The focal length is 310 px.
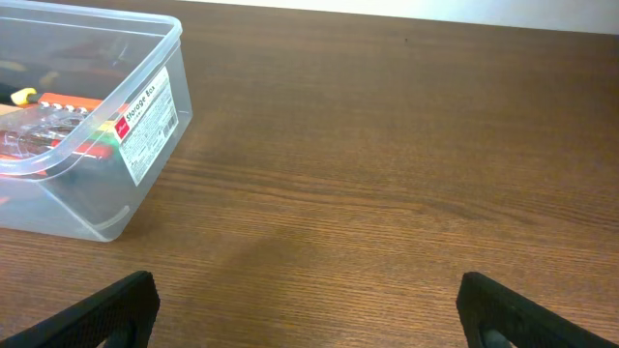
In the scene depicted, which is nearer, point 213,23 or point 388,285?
point 388,285

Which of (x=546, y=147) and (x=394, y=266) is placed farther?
(x=546, y=147)

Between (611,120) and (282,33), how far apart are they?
0.45 meters

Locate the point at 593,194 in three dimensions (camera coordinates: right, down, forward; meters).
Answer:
(0.268, 0.020, 0.291)

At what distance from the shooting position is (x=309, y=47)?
460 millimetres

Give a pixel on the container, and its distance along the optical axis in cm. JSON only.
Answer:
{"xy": [146, 107], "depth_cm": 23.9}

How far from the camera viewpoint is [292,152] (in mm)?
313

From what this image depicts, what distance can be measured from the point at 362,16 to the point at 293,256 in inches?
18.30

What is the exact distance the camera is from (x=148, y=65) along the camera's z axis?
0.750ft

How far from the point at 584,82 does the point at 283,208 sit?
1.499 feet

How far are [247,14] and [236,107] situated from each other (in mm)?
260

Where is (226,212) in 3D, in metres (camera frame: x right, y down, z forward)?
(-0.067, 0.033, 0.263)

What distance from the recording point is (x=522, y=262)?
242 millimetres

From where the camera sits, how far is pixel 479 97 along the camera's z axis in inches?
15.45

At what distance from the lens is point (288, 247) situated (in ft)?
0.80

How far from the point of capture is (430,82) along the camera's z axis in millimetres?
409

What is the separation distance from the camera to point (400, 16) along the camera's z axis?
0.55m
